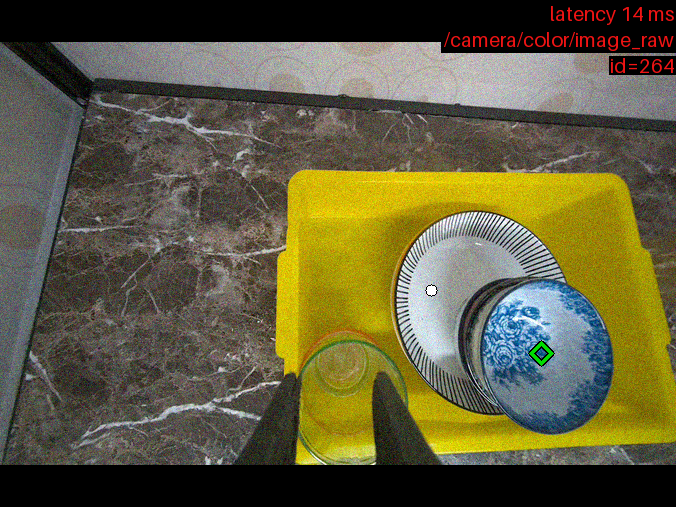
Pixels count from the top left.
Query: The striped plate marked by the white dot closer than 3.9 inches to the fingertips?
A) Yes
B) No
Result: B
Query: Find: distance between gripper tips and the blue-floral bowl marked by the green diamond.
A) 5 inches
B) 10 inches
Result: B
